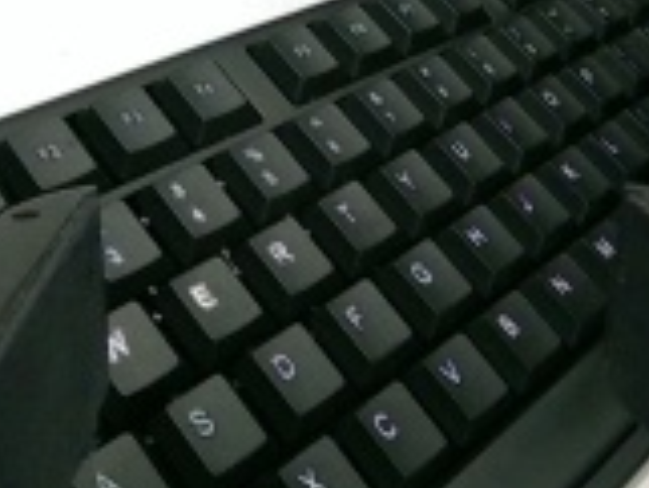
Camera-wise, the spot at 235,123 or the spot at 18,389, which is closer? The spot at 18,389 is nearer the lens.
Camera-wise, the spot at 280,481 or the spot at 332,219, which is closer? The spot at 280,481 is nearer the lens.
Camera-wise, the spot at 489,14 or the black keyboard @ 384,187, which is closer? The black keyboard @ 384,187 is nearer the lens.
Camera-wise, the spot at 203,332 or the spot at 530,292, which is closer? The spot at 203,332 is nearer the lens.
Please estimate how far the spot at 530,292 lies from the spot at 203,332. Estimated: 7.4 centimeters.
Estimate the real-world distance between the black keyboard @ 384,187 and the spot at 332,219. About 1.8 centimeters.
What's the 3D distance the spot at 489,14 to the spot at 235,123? It's about 9.4 centimeters.
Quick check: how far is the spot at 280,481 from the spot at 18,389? Just about 8.0 centimeters.
